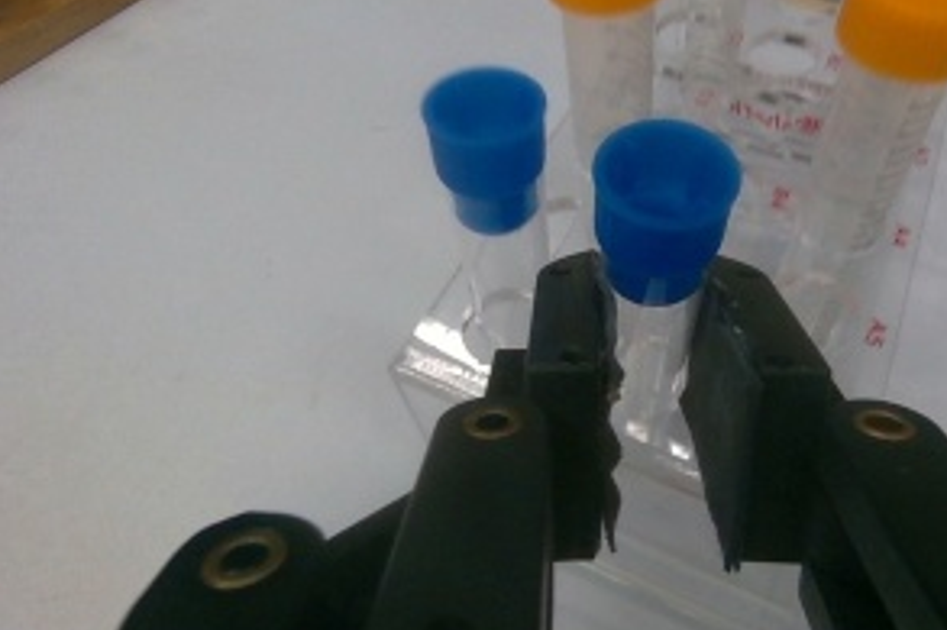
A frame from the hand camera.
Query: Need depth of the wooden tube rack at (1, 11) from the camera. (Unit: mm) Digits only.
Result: 295
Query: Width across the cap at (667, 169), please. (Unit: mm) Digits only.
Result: 13
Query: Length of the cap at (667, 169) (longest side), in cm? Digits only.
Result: 1.9
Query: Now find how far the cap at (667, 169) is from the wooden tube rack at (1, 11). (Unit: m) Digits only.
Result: 0.353
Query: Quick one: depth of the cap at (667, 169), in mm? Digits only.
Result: 71
